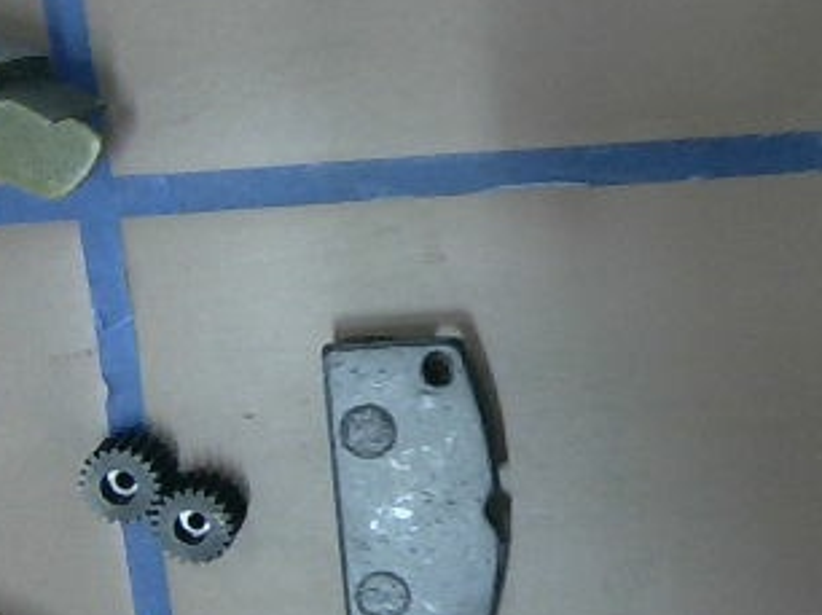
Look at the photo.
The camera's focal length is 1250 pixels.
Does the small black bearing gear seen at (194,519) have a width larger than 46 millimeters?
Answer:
Nope.
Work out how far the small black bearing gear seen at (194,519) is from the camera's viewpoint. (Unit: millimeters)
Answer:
318 millimeters.
